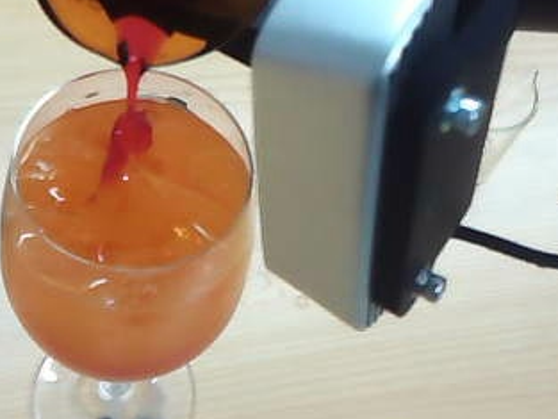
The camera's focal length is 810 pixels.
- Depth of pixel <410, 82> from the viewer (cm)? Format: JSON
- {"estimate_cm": 11.4}
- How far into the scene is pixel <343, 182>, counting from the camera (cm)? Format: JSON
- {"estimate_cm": 12.1}
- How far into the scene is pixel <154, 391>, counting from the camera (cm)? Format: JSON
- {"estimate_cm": 38.4}
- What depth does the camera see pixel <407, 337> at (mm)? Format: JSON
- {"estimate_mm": 425}
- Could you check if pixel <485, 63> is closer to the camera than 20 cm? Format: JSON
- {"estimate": true}
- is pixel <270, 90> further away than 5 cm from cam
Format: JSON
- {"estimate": true}
